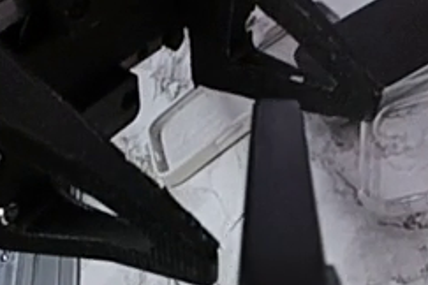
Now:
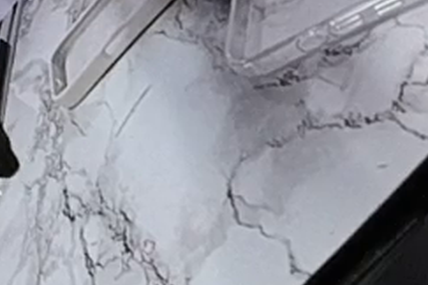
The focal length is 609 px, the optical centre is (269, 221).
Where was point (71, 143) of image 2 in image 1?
hidden
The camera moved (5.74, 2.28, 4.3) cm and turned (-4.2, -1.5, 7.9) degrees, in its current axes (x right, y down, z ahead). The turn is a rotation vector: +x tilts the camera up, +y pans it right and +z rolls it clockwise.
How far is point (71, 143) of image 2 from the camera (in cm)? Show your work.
Match in image 1: hidden, so can't triangulate
Depth by eye ≈ 30.2 cm
